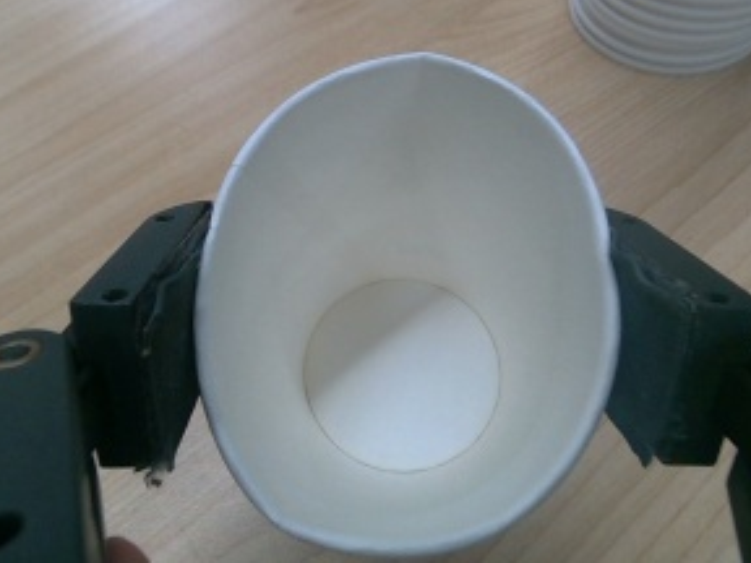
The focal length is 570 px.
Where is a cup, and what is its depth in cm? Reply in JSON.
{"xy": [408, 329], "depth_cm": 14.5}
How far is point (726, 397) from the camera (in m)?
0.074
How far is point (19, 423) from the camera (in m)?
0.060
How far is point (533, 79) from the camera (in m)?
0.212
